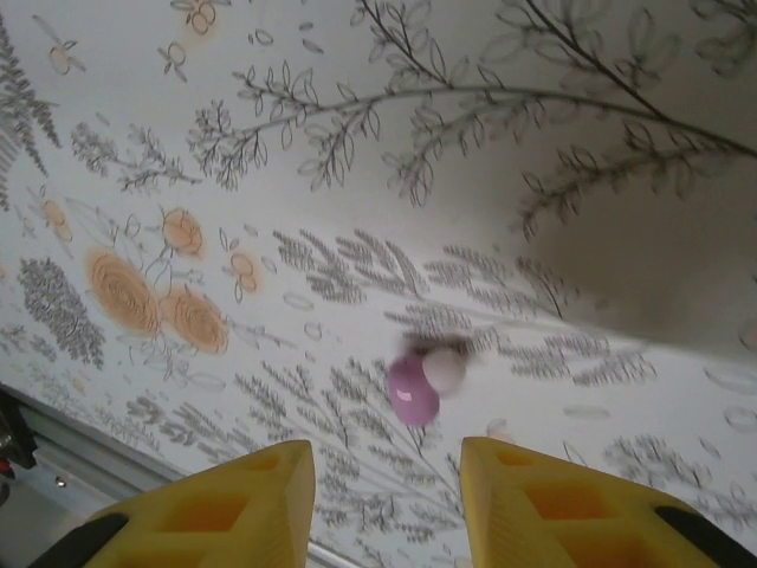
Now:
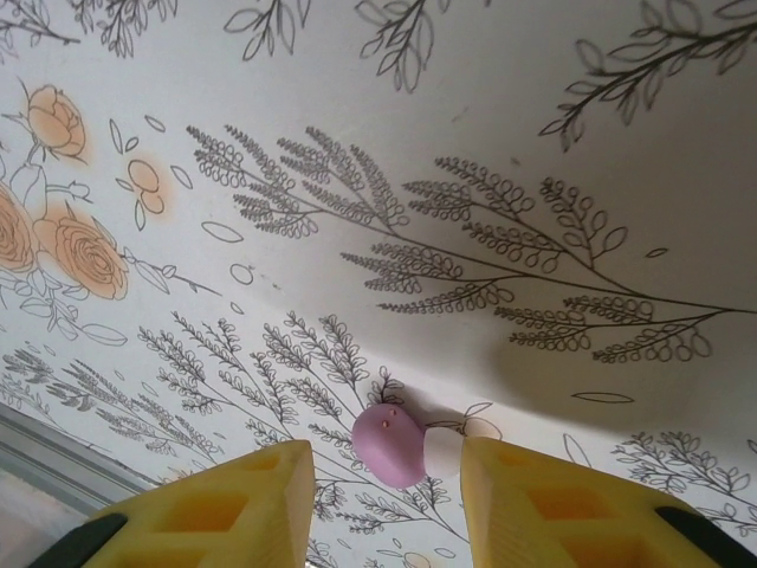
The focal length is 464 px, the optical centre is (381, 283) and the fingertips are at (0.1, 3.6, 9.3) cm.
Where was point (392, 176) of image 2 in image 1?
[414, 260]
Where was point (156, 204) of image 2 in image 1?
[250, 284]
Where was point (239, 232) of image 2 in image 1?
[310, 301]
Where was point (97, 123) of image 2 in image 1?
[211, 231]
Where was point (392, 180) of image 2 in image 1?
[415, 262]
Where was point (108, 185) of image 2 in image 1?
[216, 272]
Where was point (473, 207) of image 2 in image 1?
[472, 278]
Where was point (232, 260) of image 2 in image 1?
[305, 321]
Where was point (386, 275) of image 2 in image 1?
[417, 326]
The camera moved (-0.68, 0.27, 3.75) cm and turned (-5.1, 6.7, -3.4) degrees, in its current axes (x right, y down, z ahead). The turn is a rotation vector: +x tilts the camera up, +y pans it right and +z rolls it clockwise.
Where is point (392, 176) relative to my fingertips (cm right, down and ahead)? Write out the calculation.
Match in image 1: (414, 260)
Lens distortion: small
Corrected for the turn = (414, 260) rotated by (5.1, -6.7, 3.4) degrees = (362, 219)
Shift in y = 219 - 176 = 43 px
Pixels from centre = 219 - 283 = -64 px
Depth = (focal length * move down - pixels from centre * move ahead) / shift = (464 * 0.27 - (-64) * 3.75) / 43 = (125.28 - (-240)) / 43 = 365.28 / 43 = 8.5 cm
Right of the camera = (x - centre x) * depth / focal length = (392 - 381) * 8.5 / 464 = 0.2 cm
Down from the camera = (y - centre y) * depth / focal length = (176 - 283) * 8.5 / 464 = -2.0 cm
From the fingertips = (right, down, depth) - fingertips = (0.2, -2.0, 8.5) - (0.1, 3.6, 9.3) = (0.1, -5.6, -0.8) cm
Would the fingertips close on that exact spot? no
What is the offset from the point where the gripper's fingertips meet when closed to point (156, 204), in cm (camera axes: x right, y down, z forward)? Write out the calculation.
Match in image 1: (250, 284)
Lens distortion: small
Corrected for the turn = (250, 284) rotated by (5.1, -6.7, 3.4) degrees = (190, 232)
Shift in x = 190 - 156 = 34 px
Pixels from centre = 190 - 381 = -191 px
Depth = (focal length * move right - pixels from centre * move ahead) / shift = (464 * (-0.68) - (-191) * 3.75) / 34 = (-315.52 - (-716.25)) / 34 = 400.73 / 34 = 11.8 cm
Right of the camera = (x - centre x) * depth / focal length = (156 - 381) * 11.8 / 464 = -5.7 cm
Down from the camera = (y - centre y) * depth / focal length = (204 - 283) * 11.8 / 464 = -2.0 cm
From the fingertips = (right, down, depth) - fingertips = (-5.7, -2.0, 11.8) - (0.1, 3.6, 9.3) = (-5.8, -5.6, 2.5) cm
Would the fingertips close on that exact spot? no
